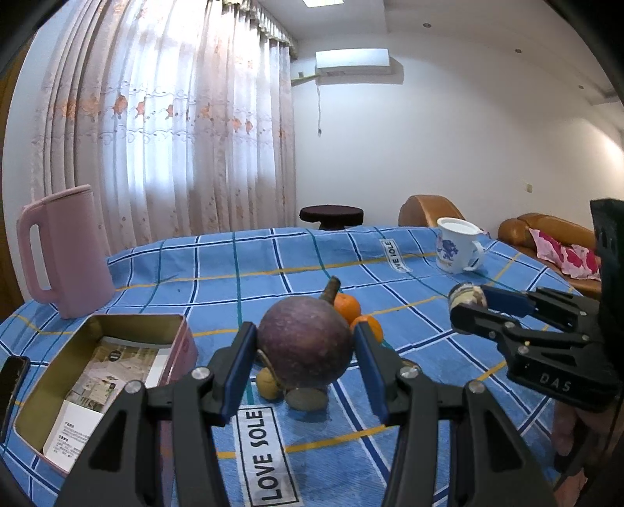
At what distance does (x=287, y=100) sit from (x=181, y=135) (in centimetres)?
149.6

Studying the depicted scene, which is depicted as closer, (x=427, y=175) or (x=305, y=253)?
(x=305, y=253)

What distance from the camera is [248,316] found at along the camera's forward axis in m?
0.304

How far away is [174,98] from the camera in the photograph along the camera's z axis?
3.039 ft

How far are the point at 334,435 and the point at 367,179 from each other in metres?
2.564

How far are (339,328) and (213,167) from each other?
1.518 m

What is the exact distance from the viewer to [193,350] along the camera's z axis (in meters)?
0.221

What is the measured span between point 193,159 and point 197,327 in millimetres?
1323

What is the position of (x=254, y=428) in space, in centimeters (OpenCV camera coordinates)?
(-4.0, 12.7, 15.3)

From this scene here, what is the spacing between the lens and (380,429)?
14.8 cm

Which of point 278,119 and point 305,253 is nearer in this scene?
point 305,253

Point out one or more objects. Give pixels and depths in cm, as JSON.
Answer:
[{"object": "round purple mangosteen", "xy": [304, 343], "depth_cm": 9.8}, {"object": "open tin", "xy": [117, 351], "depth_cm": 21.0}, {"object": "bench", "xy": [331, 214], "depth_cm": 208.4}]

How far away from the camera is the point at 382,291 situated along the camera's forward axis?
36.2cm

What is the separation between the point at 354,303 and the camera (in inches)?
11.08

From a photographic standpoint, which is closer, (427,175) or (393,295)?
(393,295)

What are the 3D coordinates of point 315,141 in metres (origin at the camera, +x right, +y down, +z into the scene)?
(0.111, -1.382, 2.373)

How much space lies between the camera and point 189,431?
0.158 ft

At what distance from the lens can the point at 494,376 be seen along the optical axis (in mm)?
171
